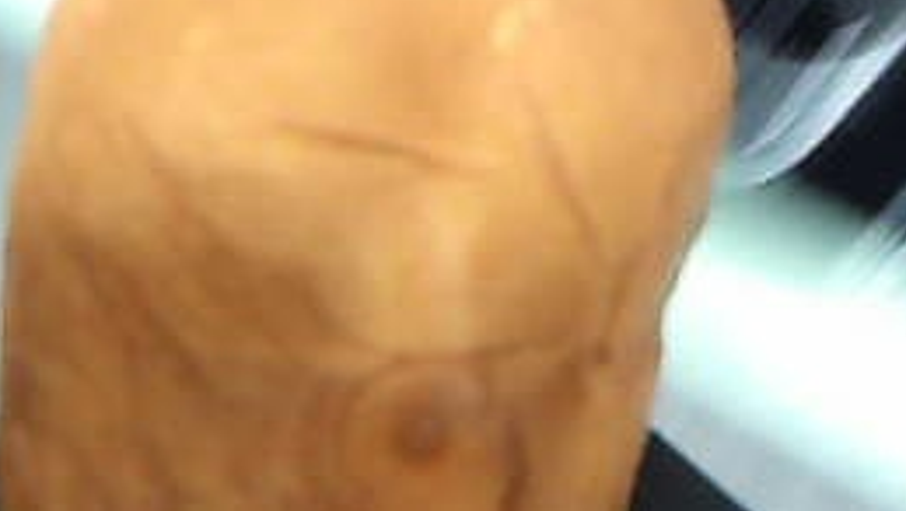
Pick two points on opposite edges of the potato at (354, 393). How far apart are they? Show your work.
Real size ≈ 4.0 cm
Edges: (3, 326), (638, 447)
Apparent size = √((638 - 3)² + (447 - 326)²) = 646 px
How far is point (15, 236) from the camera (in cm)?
10.0
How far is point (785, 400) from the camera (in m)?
0.21
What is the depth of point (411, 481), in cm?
9.0
